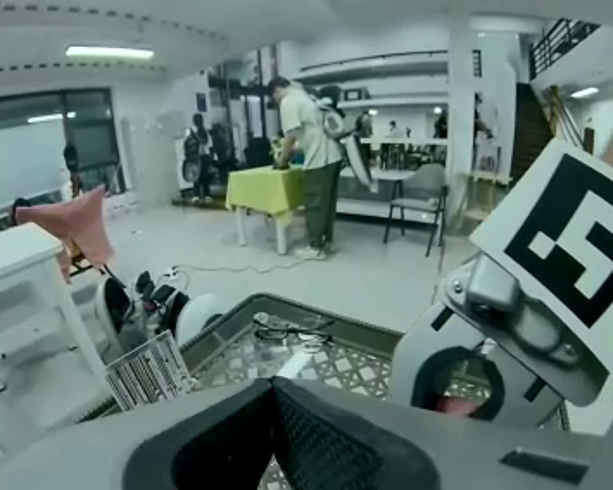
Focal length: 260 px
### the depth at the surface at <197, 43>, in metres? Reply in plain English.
Seen from the camera, the surface at <197, 43> lies at a depth of 3.16 m.

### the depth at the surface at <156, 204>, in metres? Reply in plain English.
Seen from the camera, the surface at <156, 204> lies at a depth of 4.47 m.

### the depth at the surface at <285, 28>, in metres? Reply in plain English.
Seen from the camera, the surface at <285, 28> lies at a depth of 3.18 m.

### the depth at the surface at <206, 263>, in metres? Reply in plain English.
Seen from the camera, the surface at <206, 263> lies at a depth of 2.23 m.

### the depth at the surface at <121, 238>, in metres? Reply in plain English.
Seen from the camera, the surface at <121, 238> lies at a depth of 2.88 m.

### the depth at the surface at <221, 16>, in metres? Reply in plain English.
Seen from the camera, the surface at <221, 16> lies at a depth of 2.64 m.

